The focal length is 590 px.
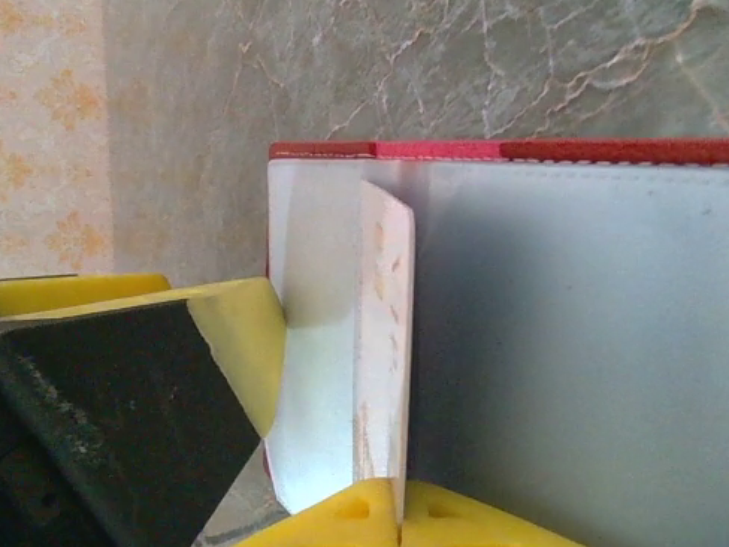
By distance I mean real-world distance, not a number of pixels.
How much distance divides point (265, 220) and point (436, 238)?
0.106 meters

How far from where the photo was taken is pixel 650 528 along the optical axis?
0.066 meters

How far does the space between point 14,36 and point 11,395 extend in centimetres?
59.7

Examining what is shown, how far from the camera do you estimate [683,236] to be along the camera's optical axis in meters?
0.062

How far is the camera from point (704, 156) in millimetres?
62

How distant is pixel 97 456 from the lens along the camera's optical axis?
10.9 cm

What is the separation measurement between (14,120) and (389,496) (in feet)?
2.075

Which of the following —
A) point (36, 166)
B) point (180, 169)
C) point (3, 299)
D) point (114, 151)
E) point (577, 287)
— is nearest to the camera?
point (577, 287)

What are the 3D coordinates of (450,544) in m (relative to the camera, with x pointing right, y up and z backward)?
(0.010, -0.033, -0.069)

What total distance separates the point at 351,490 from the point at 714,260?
5.7 centimetres

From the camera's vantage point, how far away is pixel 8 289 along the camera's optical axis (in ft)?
0.672

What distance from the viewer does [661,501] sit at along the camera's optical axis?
0.214 ft

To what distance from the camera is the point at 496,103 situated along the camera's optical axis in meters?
0.094

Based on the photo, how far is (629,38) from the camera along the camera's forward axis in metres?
0.072

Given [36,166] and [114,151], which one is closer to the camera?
[114,151]

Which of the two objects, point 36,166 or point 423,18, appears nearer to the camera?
point 423,18

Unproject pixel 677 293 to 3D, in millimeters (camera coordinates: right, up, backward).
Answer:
(35, -2, -62)

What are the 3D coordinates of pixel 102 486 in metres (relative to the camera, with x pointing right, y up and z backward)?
(-0.048, -0.039, -0.110)

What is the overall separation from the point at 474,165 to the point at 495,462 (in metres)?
0.047

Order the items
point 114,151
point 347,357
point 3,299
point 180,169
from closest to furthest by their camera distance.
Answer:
point 347,357 → point 3,299 → point 180,169 → point 114,151

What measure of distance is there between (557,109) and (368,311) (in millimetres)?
56

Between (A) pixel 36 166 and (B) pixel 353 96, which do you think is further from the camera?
(A) pixel 36 166

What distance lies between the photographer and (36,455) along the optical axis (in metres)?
0.108
